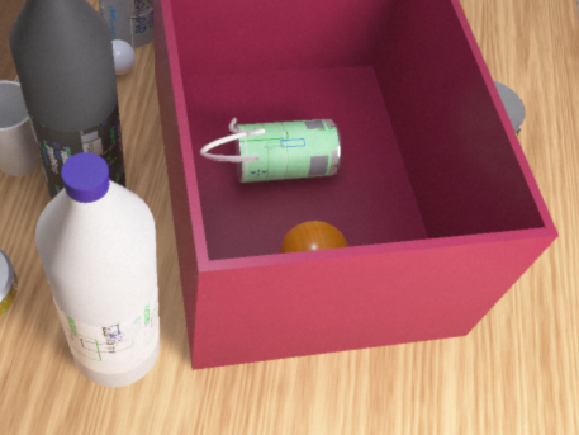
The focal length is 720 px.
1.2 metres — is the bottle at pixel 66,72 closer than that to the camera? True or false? true
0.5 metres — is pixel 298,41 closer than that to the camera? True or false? false
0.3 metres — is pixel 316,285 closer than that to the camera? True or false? false
